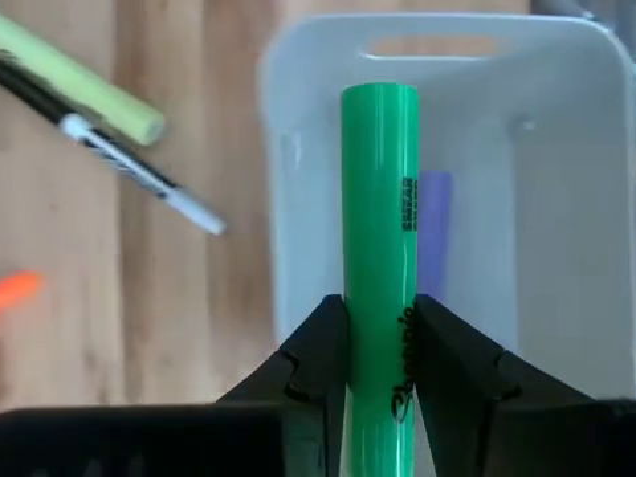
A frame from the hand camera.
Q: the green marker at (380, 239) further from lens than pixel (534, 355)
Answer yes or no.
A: no
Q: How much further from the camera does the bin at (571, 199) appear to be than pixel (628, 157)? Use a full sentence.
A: The bin at (571, 199) sits deeper in the scene than pixel (628, 157), by 31 millimeters.
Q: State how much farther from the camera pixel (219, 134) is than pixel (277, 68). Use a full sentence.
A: Taking pixel (277, 68) as the reference, pixel (219, 134) is farther away by 67 millimeters.
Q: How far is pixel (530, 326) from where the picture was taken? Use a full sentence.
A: From the lens, pixel (530, 326) is about 215 millimeters away.
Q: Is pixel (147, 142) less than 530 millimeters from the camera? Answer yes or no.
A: yes
